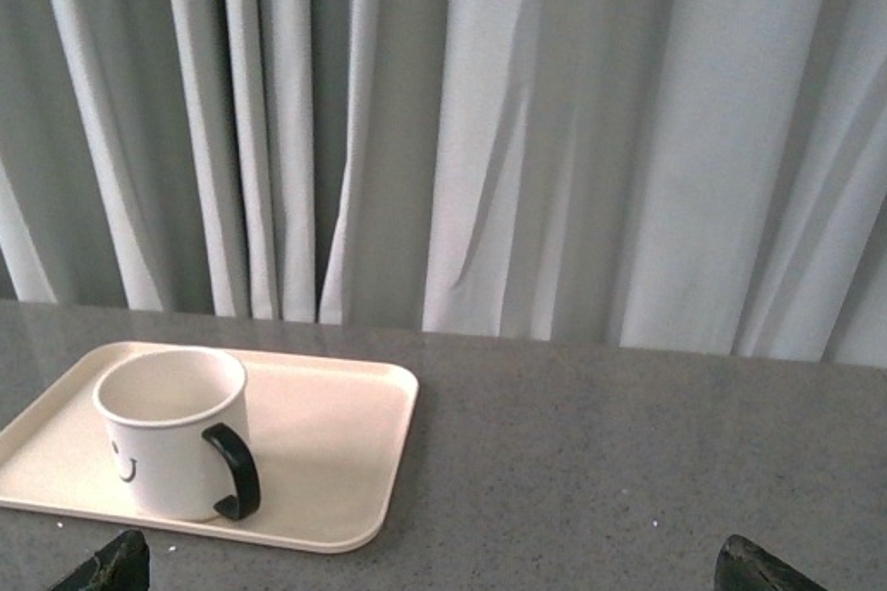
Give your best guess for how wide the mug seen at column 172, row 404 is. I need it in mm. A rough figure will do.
About 82 mm.
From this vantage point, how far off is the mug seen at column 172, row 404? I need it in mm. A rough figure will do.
About 483 mm.
